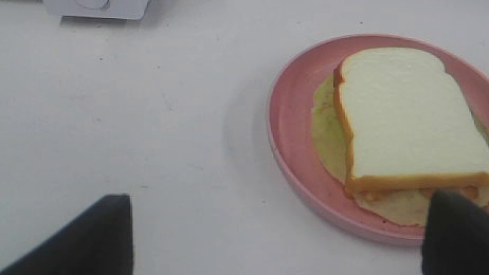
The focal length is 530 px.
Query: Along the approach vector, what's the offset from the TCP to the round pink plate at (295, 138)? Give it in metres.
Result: Approximately 0.299 metres.
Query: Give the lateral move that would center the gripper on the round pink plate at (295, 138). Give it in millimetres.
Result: Roughly 20 millimetres right for the round pink plate at (295, 138).
